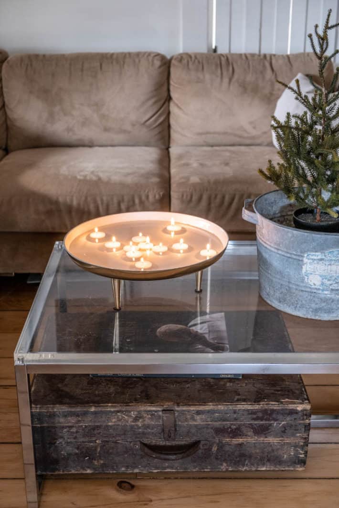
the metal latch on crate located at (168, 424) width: 3 cm
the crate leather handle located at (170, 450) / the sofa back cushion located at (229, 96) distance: 180 cm
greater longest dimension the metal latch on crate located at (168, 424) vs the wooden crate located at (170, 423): the wooden crate
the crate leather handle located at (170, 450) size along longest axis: 14 cm
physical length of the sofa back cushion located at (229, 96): 66 cm
